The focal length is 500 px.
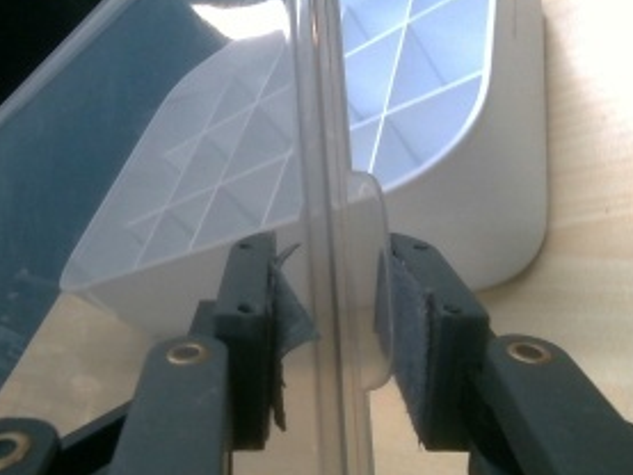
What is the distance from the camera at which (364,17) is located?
0.36m

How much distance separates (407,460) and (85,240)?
0.567 feet

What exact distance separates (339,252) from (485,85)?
0.10 m

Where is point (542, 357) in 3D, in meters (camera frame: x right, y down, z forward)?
(0.032, 0.017, 0.072)

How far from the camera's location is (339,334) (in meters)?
0.09

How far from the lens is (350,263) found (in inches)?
3.52

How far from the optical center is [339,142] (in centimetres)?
9.0

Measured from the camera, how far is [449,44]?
0.29m

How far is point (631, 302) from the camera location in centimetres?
18.5

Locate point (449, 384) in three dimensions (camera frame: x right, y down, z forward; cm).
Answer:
(2.0, 2.2, 7.6)

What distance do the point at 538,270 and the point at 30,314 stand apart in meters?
0.24

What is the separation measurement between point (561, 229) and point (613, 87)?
0.271ft

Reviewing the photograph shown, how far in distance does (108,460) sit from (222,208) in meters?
0.12

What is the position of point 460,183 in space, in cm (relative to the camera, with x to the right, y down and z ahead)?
(4.8, -1.8, 17.2)

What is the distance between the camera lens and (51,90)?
261 millimetres

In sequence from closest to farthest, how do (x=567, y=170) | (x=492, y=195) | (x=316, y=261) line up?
(x=316, y=261), (x=492, y=195), (x=567, y=170)

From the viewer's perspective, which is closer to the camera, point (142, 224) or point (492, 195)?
point (492, 195)

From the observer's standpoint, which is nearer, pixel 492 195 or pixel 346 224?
pixel 346 224

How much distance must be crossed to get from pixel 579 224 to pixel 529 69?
0.242 ft

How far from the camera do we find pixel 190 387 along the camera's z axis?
6.1 centimetres

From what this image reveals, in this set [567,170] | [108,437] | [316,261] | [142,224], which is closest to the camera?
[108,437]

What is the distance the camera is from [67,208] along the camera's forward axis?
9.40 inches

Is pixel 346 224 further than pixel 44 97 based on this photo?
No
